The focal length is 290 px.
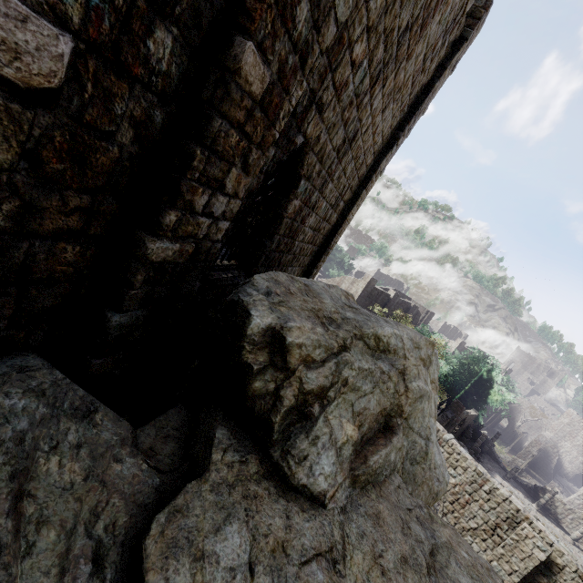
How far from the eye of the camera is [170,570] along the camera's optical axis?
7.12 feet

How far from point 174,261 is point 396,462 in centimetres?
496

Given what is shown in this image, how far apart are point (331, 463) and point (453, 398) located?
4555 centimetres

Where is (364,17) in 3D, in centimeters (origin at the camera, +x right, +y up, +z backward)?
(113, 423, -450)

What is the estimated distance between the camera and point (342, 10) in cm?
334

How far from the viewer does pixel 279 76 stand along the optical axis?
3.10 meters

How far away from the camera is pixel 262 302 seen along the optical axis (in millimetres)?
3619

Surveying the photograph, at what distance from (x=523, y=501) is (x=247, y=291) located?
45.4 metres

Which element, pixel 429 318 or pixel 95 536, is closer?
pixel 95 536

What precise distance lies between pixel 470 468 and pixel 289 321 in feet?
65.8

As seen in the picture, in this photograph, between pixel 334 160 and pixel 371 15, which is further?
pixel 334 160

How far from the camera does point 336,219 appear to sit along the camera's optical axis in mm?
11523

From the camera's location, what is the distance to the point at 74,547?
80.5 inches

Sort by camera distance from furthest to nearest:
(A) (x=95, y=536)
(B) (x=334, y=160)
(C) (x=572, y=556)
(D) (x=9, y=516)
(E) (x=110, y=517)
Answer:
(C) (x=572, y=556) > (B) (x=334, y=160) > (E) (x=110, y=517) > (A) (x=95, y=536) > (D) (x=9, y=516)

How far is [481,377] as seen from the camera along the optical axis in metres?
39.3

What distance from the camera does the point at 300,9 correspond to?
2.77m

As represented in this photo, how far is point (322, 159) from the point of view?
6.74 m

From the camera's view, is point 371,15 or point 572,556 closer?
point 371,15

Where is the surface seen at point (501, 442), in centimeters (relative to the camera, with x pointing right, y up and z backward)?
(4347, -3121, -6034)

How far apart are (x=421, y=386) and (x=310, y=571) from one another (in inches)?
163

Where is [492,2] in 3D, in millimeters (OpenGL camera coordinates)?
(6611, 9519, -9594)

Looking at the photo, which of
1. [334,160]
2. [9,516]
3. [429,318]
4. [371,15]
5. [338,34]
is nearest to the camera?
[9,516]

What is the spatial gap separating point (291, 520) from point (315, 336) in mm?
2037
